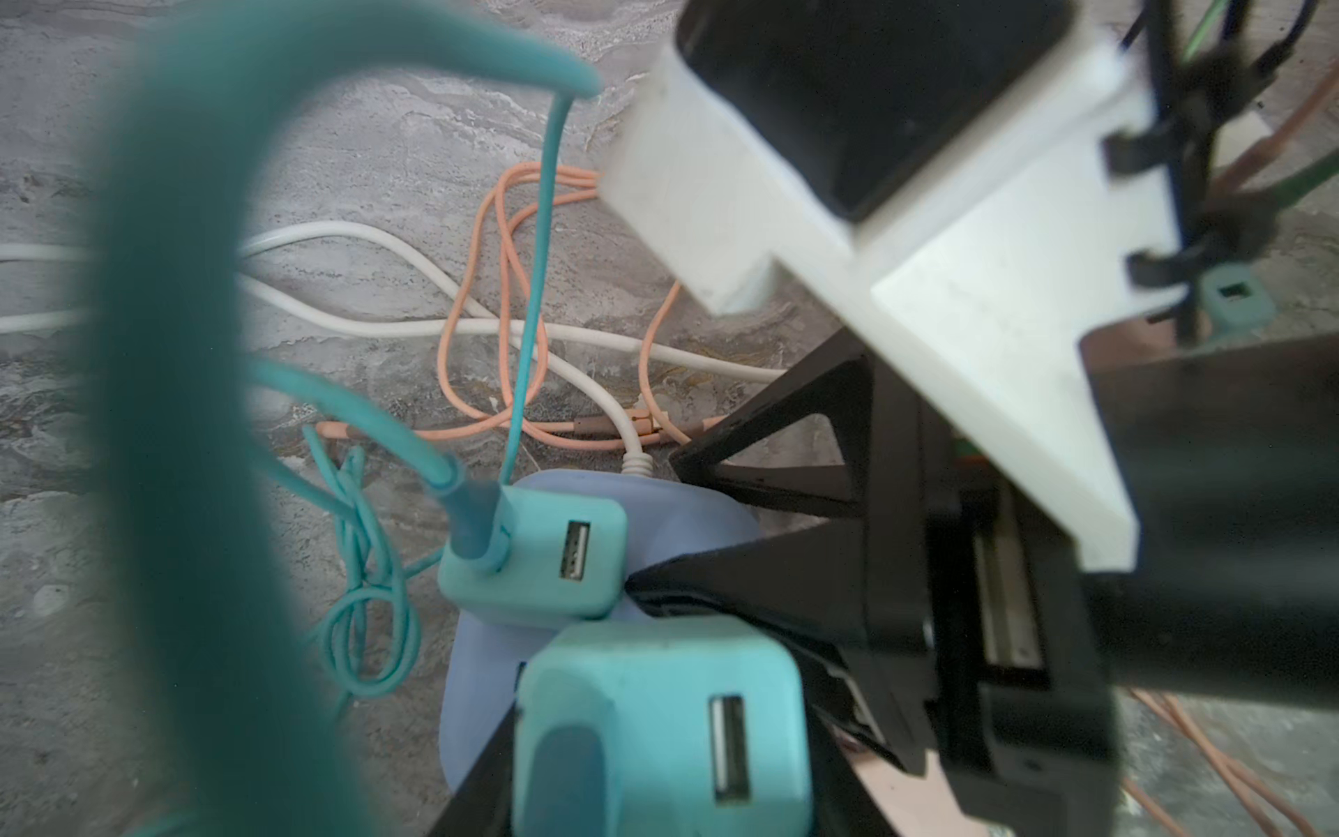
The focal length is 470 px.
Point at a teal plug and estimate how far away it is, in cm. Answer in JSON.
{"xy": [662, 745], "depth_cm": 6.3}
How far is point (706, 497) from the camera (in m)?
0.156
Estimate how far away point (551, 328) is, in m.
0.209
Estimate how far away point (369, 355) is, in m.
0.198
